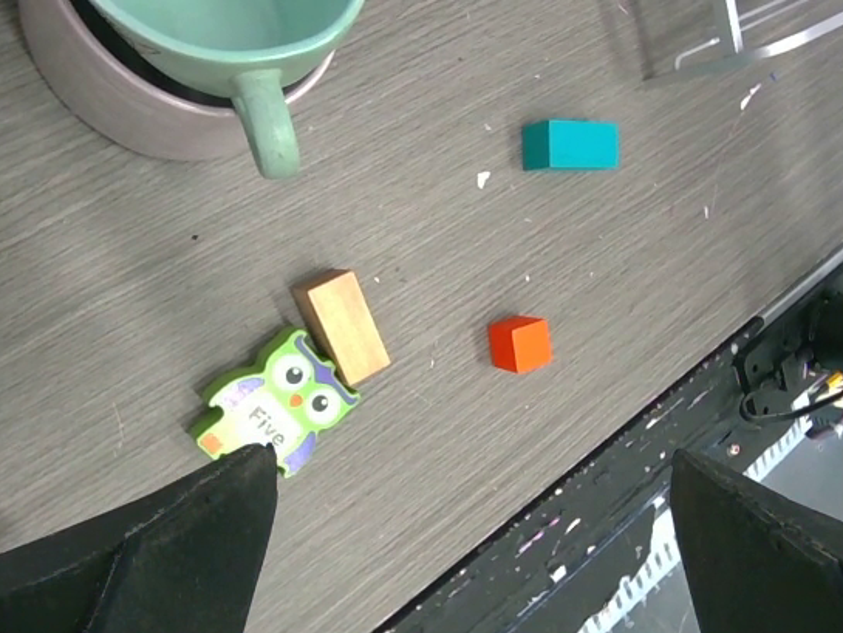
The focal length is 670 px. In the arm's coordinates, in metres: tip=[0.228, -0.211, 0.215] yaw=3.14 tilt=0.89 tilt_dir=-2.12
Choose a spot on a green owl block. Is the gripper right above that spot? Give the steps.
Green owl block: pixel (283, 398)
Going straight down, the gripper lands at: (256, 364)
Offset right in the picture ~ 0.011 m
Offset up in the picture ~ -0.016 m
Picture right, in the arm's axes = (cos(yaw), sin(yaw)) = (cos(3.14), sin(3.14)) = (-1.000, 0.002)
Picture up, in the arm's axes = (-sin(yaw), cos(yaw)) = (-0.002, -1.000)
Move = offset right * picture right + offset up * picture up = 0.011 * (-1.000, 0.002) + (-0.016) * (-0.002, -1.000) = (-0.011, 0.016) m
Target = tip + move = (0.228, -0.211) + (-0.011, 0.016) = (0.217, -0.195) m
Length of the move = sqrt((-0.011)**2 + 0.016**2) = 0.019 m
Lined up (within 0.02 m)? 0.019 < 0.02, so yes
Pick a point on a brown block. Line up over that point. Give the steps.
Brown block: pixel (330, 297)
Going straight down, the gripper lands at: (256, 364)
Offset right in the picture ~ 0.032 m
Offset up in the picture ~ 0.030 m
Picture right, in the arm's axes = (cos(yaw), sin(yaw)) = (cos(3.14), sin(3.14)) = (-1.000, 0.002)
Picture up, in the arm's axes = (-sin(yaw), cos(yaw)) = (-0.002, -1.000)
Move = offset right * picture right + offset up * picture up = 0.032 * (-1.000, 0.002) + 0.030 * (-0.002, -1.000) = (-0.032, -0.030) m
Target = tip + move = (0.228, -0.211) + (-0.032, -0.030) = (0.196, -0.241) m
Length of the move = sqrt((-0.032)**2 + (-0.030)**2) = 0.044 m
Already lined up (within 0.02 m)? 0.044 >= 0.02, so no
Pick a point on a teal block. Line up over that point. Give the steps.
Teal block: pixel (566, 146)
Going straight down, the gripper lands at: (256, 364)
Offset right in the picture ~ 0.167 m
Offset up in the picture ~ 0.109 m
Picture right, in the arm's axes = (cos(yaw), sin(yaw)) = (cos(3.14), sin(3.14)) = (-1.000, 0.002)
Picture up, in the arm's axes = (-sin(yaw), cos(yaw)) = (-0.002, -1.000)
Move = offset right * picture right + offset up * picture up = 0.167 * (-1.000, 0.002) + 0.109 * (-0.002, -1.000) = (-0.167, -0.109) m
Target = tip + move = (0.228, -0.211) + (-0.167, -0.109) = (0.061, -0.320) m
Length of the move = sqrt((-0.167)**2 + (-0.109)**2) = 0.199 m
Already lined up (within 0.02 m)? 0.199 >= 0.02, so no
